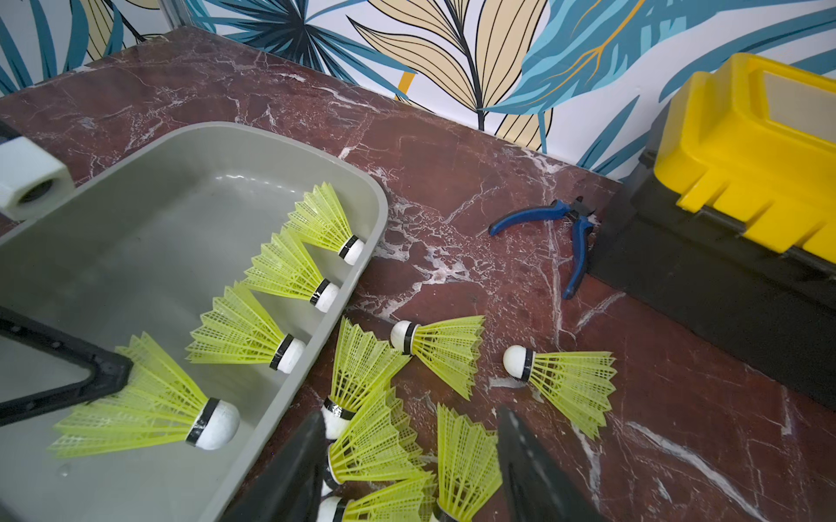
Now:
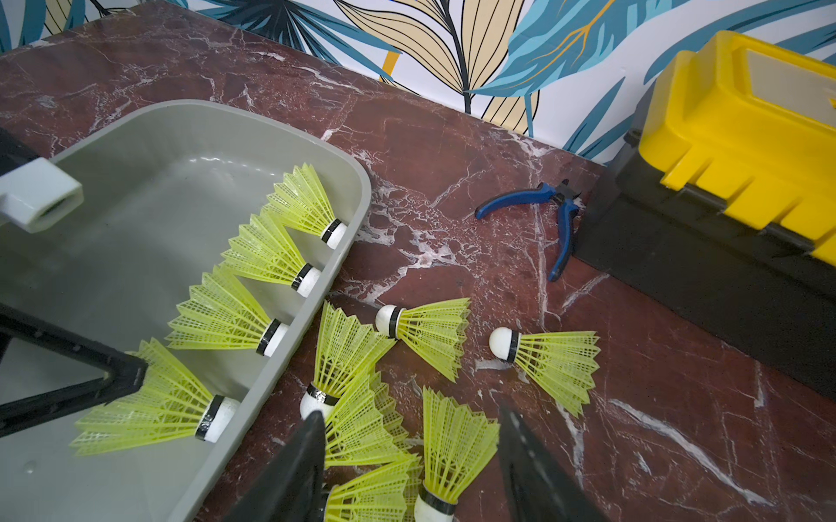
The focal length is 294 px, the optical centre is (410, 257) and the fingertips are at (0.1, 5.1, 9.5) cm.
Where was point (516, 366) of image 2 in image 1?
[530, 385]
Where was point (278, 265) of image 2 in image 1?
[297, 281]
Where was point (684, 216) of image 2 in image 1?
[702, 238]
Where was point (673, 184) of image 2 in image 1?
[689, 206]
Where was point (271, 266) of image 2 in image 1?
[290, 283]
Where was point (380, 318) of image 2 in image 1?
[395, 333]
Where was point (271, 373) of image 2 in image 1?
[292, 387]
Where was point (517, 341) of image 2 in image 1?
[531, 359]
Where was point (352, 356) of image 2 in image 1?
[368, 371]
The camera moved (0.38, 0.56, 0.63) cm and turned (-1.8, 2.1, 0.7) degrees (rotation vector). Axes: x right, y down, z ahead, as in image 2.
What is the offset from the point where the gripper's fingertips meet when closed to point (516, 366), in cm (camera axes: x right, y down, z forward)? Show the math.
Same point in image 1: (530, 385)
Lens distortion: small
With the camera's turn undone = (530, 385) rotated by (1.8, -2.1, -0.7) degrees = (518, 371)
Parallax in y = 371 − 366 = 5 px, too small to triangulate
Estimated depth ≈ 26.5 cm
Right of the camera ≈ 9.5 cm
Down from the camera ≈ 9.2 cm
From the fingertips = (right, down, depth) − fingertips = (9.5, 9.2, 26.5) − (0.1, 5.1, 9.5) = (9.4, 4.1, 17.0) cm
Between the fingers? no
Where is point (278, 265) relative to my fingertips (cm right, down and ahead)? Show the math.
Same point in image 1: (297, 281)
Lens distortion: small
With the camera's turn undone = (297, 281) rotated by (1.8, -2.1, -0.7) degrees = (285, 273)
Parallax in y = 273 − 265 = 8 px, too small to triangulate
Estimated depth ≈ 25.1 cm
Right of the camera = (x − centre x) × depth / focal length = (278 − 410) × 25.1 / 294 = -11.3 cm
Down from the camera = (y − centre y) × depth / focal length = (265 − 257) × 25.1 / 294 = 0.7 cm
From the fingertips = (right, down, depth) − fingertips = (-11.3, 0.7, 25.1) − (0.1, 5.1, 9.5) = (-11.4, -4.4, 15.6) cm
Between the fingers? no
